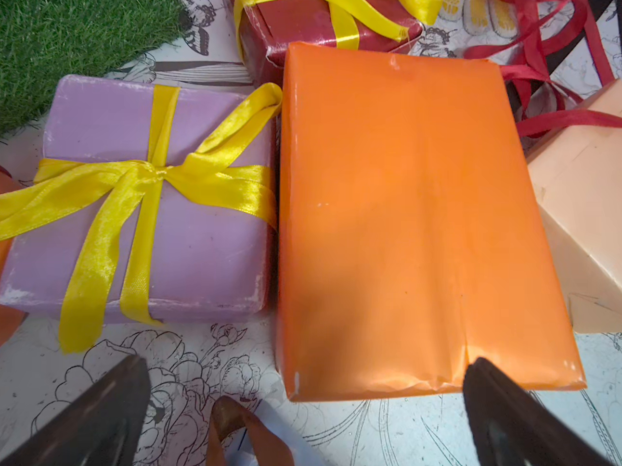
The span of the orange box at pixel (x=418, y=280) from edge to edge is 13.9 centimeters.
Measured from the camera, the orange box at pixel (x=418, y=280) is 15.3 centimeters away.
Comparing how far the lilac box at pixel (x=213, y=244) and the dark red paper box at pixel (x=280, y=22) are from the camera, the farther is the dark red paper box.
